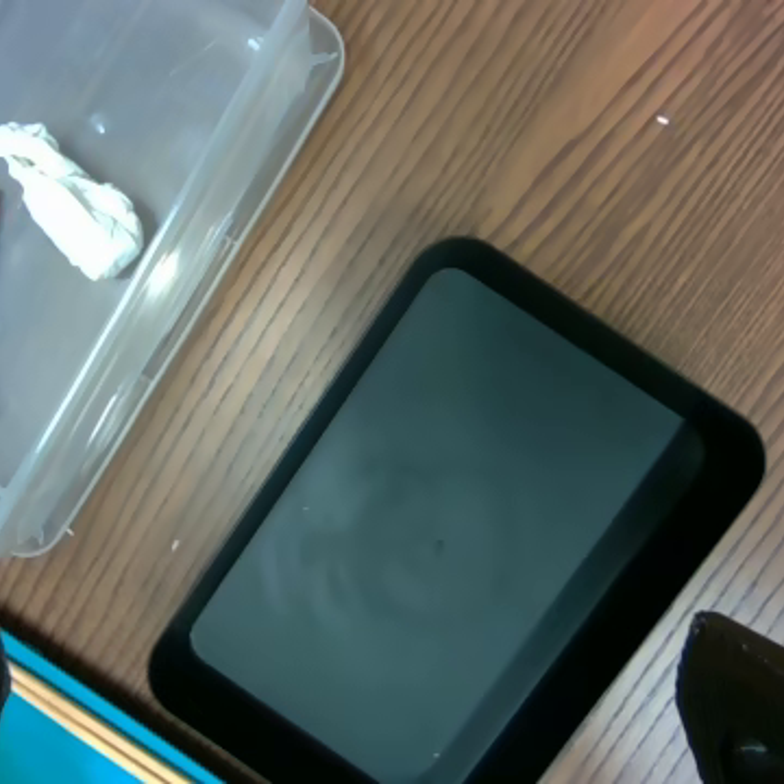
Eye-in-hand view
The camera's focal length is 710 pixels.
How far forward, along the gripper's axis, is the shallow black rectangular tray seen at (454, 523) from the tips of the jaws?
0.232 metres
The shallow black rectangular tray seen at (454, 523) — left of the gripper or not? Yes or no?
no
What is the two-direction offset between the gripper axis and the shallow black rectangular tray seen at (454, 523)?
right: 0.058 metres; down: 0.143 metres
